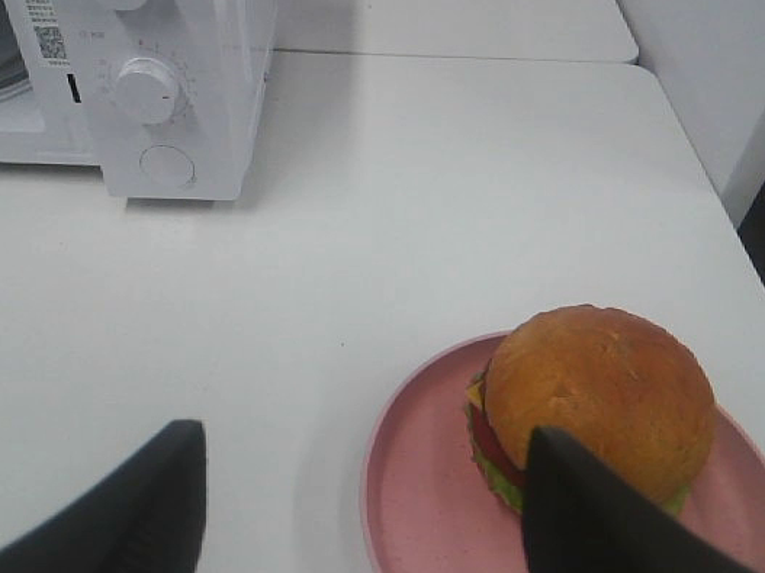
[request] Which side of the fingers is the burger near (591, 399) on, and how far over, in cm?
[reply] 9.1 centimeters to the right.
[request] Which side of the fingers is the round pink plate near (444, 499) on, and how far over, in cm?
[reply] 3.9 centimeters to the right.
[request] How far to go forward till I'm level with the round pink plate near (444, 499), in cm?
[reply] Looks like 19.1 centimeters.
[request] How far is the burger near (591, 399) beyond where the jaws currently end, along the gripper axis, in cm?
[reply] 15.3 centimeters or so.
